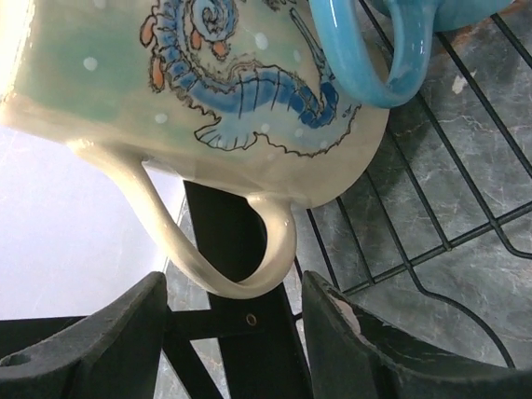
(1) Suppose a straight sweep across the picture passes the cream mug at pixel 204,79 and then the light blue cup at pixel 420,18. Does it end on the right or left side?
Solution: Right.
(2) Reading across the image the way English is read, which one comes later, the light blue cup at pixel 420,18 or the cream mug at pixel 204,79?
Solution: The light blue cup.
